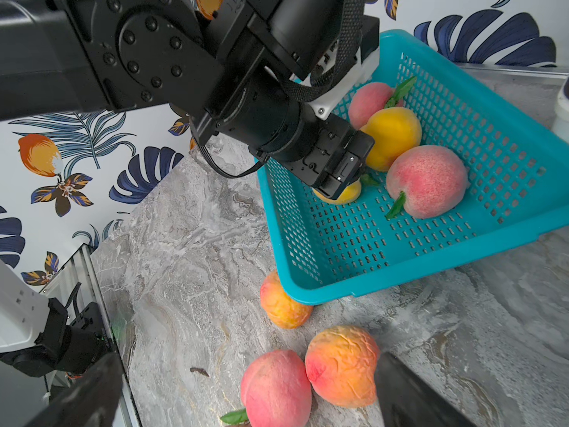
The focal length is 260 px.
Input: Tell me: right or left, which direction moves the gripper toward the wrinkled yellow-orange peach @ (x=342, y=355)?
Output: Right
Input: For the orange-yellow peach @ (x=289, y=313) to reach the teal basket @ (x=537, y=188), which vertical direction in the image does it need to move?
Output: Up
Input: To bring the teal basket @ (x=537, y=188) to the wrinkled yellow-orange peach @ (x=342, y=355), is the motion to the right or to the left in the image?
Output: Left
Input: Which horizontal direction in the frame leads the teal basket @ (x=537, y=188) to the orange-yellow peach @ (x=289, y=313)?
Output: Left
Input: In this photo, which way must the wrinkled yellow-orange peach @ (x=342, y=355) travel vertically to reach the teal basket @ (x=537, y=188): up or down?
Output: Up
